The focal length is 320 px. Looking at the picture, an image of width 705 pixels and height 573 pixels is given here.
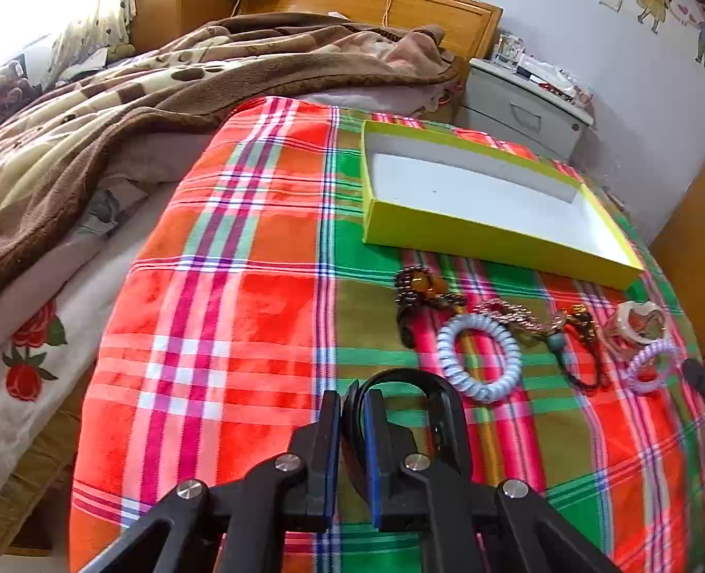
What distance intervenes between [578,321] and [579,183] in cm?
22.9

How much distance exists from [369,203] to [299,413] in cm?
12.7

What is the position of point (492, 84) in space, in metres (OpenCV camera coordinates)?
(0.409, -0.609, 0.745)

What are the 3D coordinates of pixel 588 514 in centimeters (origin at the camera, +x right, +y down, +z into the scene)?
(13.4, 12.2, 10.6)

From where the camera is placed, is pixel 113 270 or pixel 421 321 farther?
pixel 113 270

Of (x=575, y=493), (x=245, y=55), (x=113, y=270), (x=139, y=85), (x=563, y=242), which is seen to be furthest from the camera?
(x=245, y=55)

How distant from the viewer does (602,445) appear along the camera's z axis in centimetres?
13.4

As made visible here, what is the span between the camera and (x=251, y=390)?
13.4cm

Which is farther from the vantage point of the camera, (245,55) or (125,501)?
(245,55)

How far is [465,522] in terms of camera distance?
4.8cm

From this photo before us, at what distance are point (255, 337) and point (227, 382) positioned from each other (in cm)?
2.7

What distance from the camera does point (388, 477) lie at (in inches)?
2.57

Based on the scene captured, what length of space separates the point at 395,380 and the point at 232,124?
1.093ft

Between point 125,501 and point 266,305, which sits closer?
point 125,501

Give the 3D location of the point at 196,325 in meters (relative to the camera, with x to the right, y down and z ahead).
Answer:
(-0.080, 0.019, 0.149)

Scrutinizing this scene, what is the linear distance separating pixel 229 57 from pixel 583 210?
0.97 meters

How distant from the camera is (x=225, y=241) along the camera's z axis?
0.19 meters

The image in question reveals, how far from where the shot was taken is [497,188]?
298mm

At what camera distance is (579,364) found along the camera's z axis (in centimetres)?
17.2

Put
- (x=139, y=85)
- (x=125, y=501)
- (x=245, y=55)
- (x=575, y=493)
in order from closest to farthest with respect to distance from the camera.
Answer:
(x=125, y=501) < (x=575, y=493) < (x=139, y=85) < (x=245, y=55)

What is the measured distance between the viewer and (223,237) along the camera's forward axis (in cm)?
19.2

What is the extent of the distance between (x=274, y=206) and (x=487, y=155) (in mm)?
232

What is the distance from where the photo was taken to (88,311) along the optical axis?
0.28m
